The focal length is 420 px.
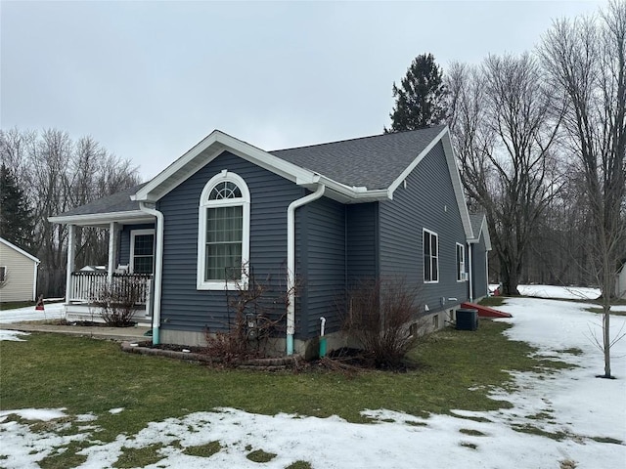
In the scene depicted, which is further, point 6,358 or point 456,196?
point 456,196

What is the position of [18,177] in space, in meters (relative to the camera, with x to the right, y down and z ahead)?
(-22.65, -4.40, 32.41)

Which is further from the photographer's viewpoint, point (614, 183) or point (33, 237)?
point (33, 237)

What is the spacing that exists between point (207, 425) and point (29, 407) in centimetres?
226

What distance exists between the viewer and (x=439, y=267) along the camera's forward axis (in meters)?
13.3

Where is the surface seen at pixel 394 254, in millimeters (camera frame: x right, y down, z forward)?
(1804, 443, 9320)

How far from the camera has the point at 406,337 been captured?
7.41 m

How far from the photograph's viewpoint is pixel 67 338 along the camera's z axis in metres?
9.66

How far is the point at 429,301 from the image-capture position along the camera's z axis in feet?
39.1

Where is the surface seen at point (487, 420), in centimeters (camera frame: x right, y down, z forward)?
(192, 205, 465)

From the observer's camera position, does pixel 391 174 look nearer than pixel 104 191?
Yes

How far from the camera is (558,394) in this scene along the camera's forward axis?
5.97 m

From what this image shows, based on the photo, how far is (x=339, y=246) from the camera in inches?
340

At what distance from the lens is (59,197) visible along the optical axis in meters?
32.7

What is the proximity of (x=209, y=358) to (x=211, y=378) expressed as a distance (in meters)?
0.95

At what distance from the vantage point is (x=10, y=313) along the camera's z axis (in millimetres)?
16859

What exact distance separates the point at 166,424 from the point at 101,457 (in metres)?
0.83

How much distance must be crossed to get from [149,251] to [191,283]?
478 centimetres

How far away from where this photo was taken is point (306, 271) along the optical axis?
7.30 m

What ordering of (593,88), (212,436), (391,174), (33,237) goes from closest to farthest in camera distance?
(212,436) → (391,174) → (593,88) → (33,237)

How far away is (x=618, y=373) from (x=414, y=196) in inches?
219

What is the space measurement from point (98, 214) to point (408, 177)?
326 inches

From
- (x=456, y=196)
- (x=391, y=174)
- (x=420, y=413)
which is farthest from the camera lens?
(x=456, y=196)
